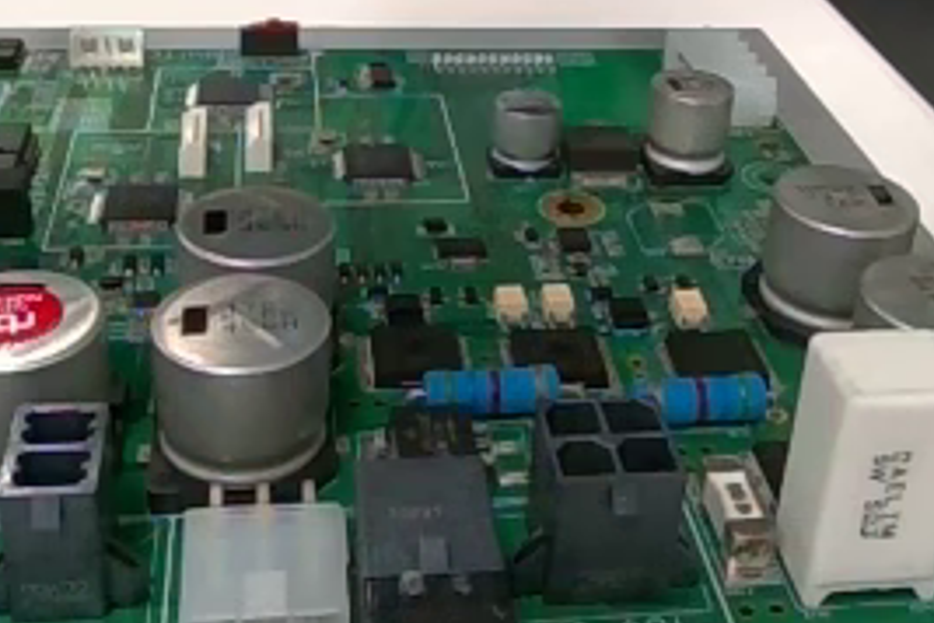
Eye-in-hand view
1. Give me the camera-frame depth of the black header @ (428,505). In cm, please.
12.2 cm
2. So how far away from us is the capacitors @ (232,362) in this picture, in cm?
13.3 cm
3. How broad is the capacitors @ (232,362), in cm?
1.7 cm
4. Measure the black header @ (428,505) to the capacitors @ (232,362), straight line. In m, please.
0.025 m
